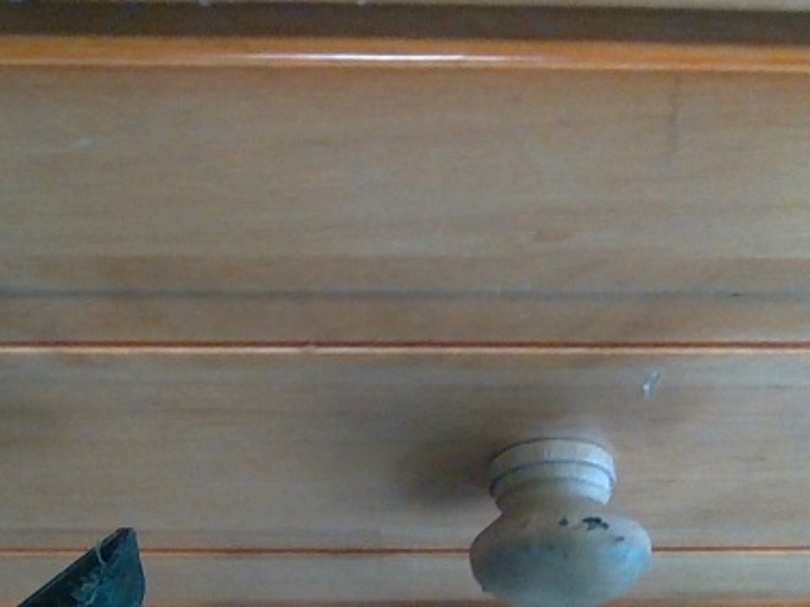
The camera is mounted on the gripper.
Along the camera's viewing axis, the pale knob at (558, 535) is 10.4 centimetres out.
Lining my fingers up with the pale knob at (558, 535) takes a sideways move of 1.0 centimetres to the right.
